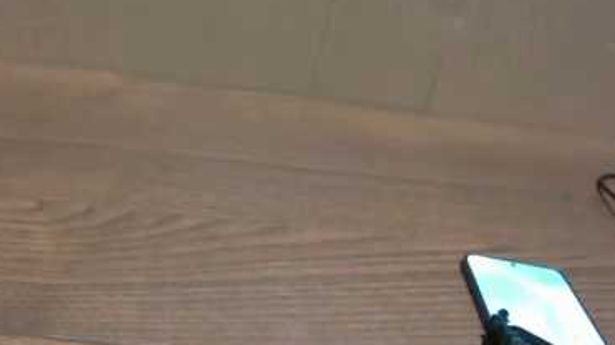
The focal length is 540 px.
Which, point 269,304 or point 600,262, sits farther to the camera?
point 600,262

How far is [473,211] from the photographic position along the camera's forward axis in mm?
501

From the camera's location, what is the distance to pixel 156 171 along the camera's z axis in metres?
0.434

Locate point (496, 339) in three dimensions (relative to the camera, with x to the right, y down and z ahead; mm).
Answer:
(32, 28, 98)

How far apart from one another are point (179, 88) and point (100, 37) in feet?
0.343

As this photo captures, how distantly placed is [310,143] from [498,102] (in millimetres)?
281

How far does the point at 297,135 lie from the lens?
55.0cm

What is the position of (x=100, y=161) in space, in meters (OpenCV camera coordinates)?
(-0.171, -0.009, 0.426)

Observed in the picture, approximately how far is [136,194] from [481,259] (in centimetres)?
26.3

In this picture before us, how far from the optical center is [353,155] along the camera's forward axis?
542mm

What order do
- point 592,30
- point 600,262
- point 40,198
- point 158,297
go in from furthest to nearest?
point 592,30, point 600,262, point 40,198, point 158,297

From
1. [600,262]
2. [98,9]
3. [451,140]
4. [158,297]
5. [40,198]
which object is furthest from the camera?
[451,140]

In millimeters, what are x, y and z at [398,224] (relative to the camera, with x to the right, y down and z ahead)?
(72, 42, 453)

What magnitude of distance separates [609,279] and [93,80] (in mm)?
509

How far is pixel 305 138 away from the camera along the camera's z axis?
1.808ft

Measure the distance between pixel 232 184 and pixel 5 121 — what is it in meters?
0.212

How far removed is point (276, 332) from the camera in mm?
322

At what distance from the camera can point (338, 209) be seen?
1.483 ft

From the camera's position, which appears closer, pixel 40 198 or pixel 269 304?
pixel 269 304

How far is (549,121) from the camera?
724 millimetres

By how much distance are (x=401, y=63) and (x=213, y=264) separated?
1.268 feet

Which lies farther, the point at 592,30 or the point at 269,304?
the point at 592,30

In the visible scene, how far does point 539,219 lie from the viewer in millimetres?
514
